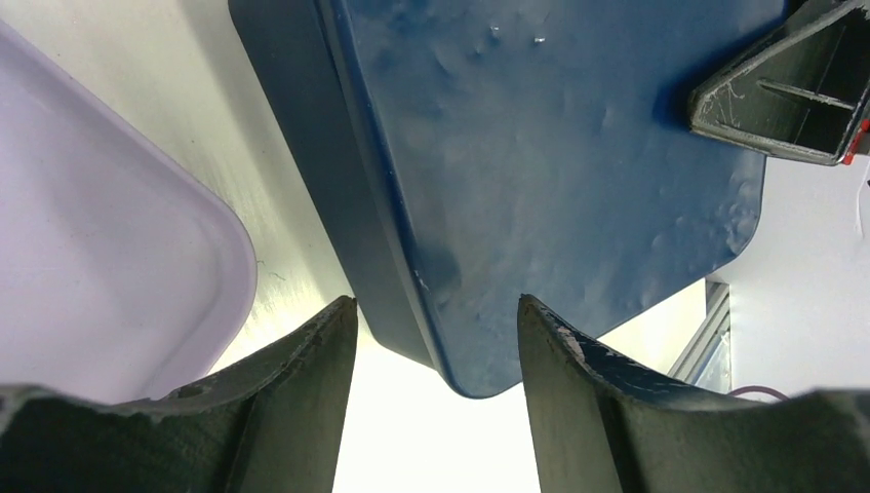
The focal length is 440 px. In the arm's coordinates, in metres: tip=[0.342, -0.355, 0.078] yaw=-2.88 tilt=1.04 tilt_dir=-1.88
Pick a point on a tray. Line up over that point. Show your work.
Tray: pixel (113, 216)
Where the gripper would land: (432, 302)
Gap right in the picture: about -0.081 m
Gap up in the picture: about 0.031 m
Picture right, in the arm's axes = (cos(yaw), sin(yaw)) = (cos(-2.88), sin(-2.88)) = (-0.966, -0.259)
Picture up, in the arm's axes = (-sin(yaw), cos(yaw)) = (0.259, -0.966)
Move = gap right * picture right + gap up * picture up = -0.081 * (-0.966, -0.259) + 0.031 * (0.259, -0.966) = (0.086, -0.009) m
Target = tip + move = (0.342, -0.355) + (0.086, -0.009) = (0.428, -0.364) m
Distance to move = sqrt(0.086^2 + (-0.009)^2) = 0.086 m
Lined up to begin with (within 0.02 m)? 0.086 >= 0.02, so no
